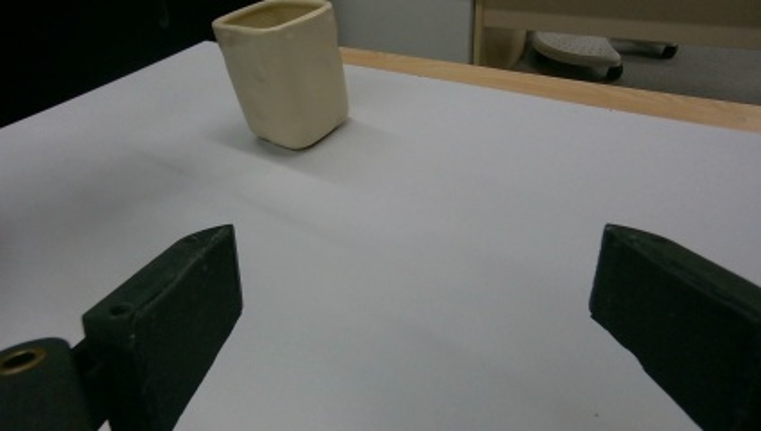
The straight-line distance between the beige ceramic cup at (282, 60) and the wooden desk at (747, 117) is 41.7 cm.
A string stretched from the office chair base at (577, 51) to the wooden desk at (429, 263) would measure 176.7 cm.
